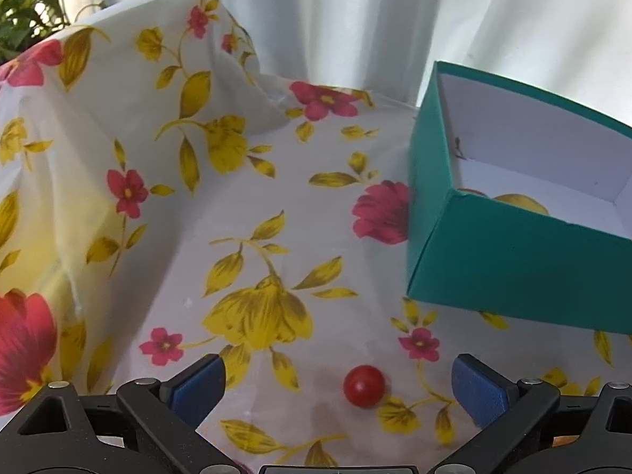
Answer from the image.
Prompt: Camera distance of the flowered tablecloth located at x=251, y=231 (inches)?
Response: 12.7

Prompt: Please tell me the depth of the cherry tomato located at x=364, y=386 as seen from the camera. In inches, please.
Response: 9.1

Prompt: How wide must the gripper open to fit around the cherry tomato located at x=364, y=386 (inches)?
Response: 1.0

